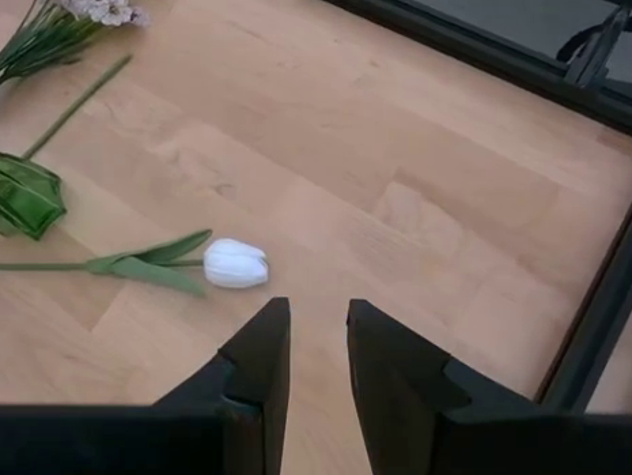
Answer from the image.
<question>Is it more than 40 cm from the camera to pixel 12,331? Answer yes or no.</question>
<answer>no</answer>
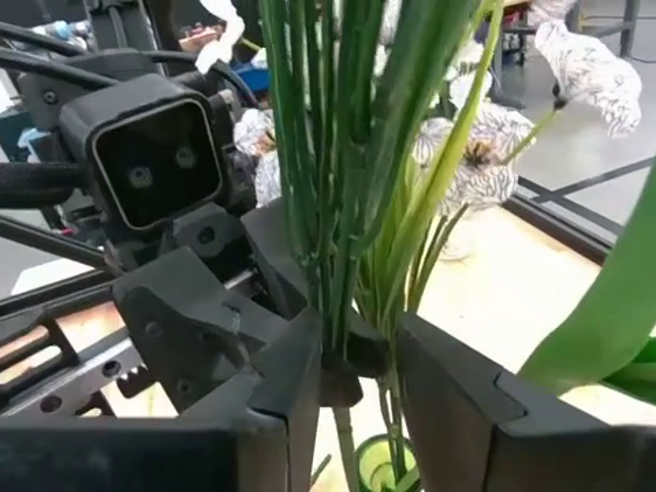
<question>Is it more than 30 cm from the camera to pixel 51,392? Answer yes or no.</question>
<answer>no</answer>
